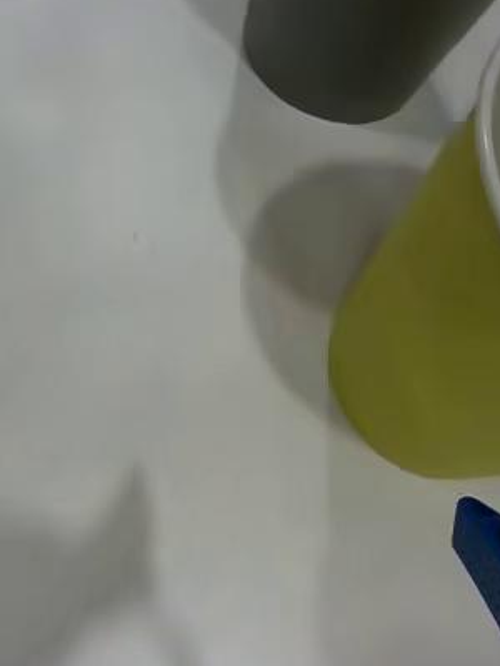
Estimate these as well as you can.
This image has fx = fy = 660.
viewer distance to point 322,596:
0.395 m
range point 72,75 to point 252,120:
0.140 m
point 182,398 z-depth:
0.416 m
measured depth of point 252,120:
0.510 m
